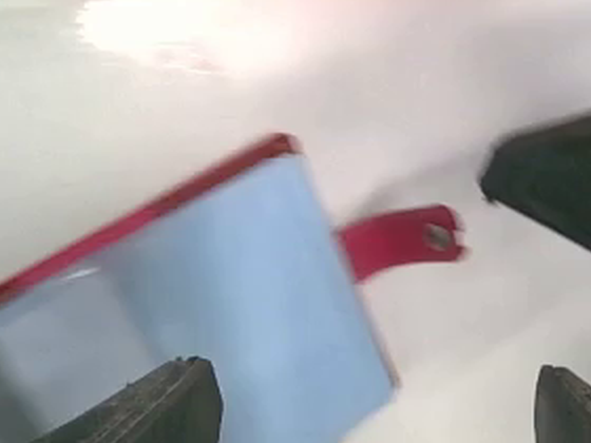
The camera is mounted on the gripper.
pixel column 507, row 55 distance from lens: 361 millimeters.
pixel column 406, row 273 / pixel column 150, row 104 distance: 118 millimeters.
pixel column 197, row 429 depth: 136 millimeters.
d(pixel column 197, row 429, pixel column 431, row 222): 168 millimeters.
